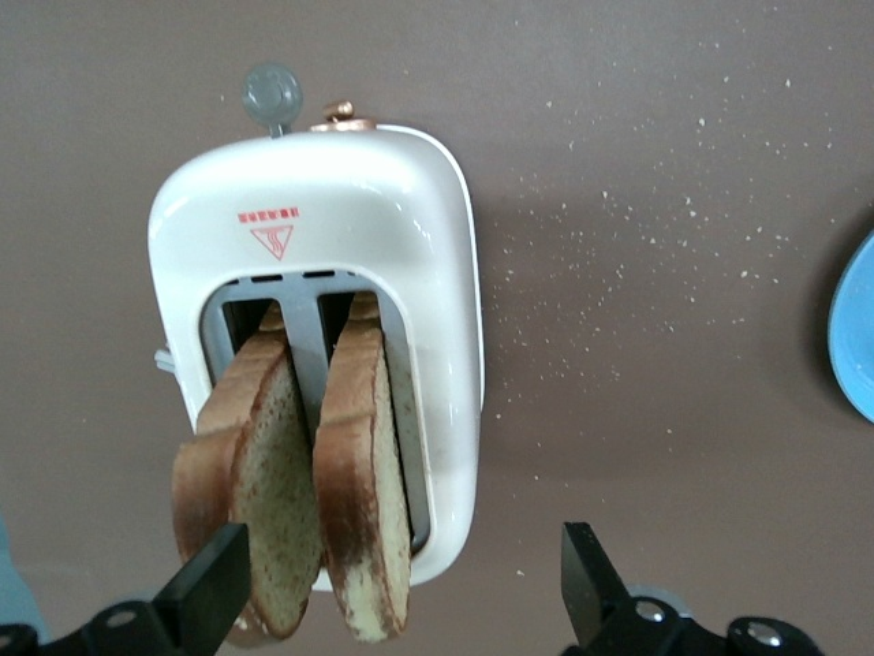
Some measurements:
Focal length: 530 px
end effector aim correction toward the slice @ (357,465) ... 1.6 cm left and 2.2 cm up
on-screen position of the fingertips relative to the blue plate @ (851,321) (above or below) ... below
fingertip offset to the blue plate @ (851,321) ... 28.4 cm right, 5.4 cm up and 19.2 cm forward
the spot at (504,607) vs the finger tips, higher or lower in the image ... lower
